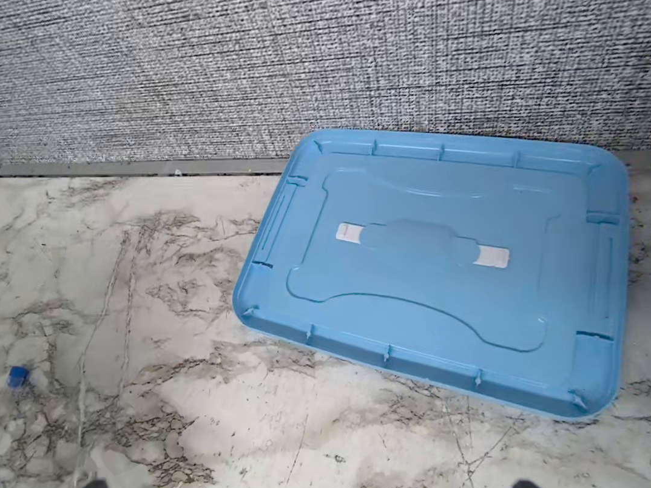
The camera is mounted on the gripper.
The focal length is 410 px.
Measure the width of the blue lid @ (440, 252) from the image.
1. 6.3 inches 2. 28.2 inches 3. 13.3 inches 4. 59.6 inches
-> 3
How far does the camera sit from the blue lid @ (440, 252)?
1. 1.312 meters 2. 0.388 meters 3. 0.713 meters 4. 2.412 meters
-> 2
